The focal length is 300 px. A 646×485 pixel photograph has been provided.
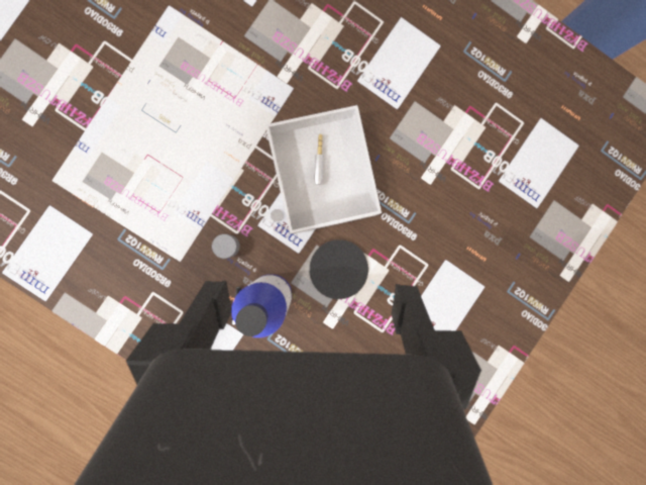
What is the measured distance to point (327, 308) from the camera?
0.434m

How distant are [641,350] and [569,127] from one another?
65.09 inches

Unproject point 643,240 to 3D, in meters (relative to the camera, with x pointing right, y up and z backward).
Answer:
(1.526, 0.007, -1.419)

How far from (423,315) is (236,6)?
0.501m

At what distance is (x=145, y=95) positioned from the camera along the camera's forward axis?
423mm

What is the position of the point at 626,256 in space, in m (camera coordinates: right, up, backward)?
(1.441, -0.065, -1.416)

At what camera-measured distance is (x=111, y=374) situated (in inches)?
52.35

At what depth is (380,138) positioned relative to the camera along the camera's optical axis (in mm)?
436

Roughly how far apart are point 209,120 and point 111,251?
0.758 ft

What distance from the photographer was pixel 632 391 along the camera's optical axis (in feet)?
4.655

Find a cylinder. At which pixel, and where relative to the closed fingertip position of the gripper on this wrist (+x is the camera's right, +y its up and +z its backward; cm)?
(225, 246), offset (-12.6, 2.6, -23.9)

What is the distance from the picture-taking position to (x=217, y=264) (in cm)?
42.8

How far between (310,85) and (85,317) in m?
0.461

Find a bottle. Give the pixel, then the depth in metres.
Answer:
[261,306], 0.297 metres

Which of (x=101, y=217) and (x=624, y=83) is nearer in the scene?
(x=101, y=217)

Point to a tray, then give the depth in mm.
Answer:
(339,170), 431 mm

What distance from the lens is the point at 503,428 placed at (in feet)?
4.581

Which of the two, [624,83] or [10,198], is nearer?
[10,198]

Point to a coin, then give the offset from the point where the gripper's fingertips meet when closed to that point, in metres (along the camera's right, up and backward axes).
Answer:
(277,215), offset (-0.059, 0.069, -0.260)

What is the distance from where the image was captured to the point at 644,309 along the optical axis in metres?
1.420

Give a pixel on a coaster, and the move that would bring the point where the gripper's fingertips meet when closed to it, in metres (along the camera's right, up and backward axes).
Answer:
(338, 269), offset (0.029, -0.008, -0.262)

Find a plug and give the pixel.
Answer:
(319, 163)
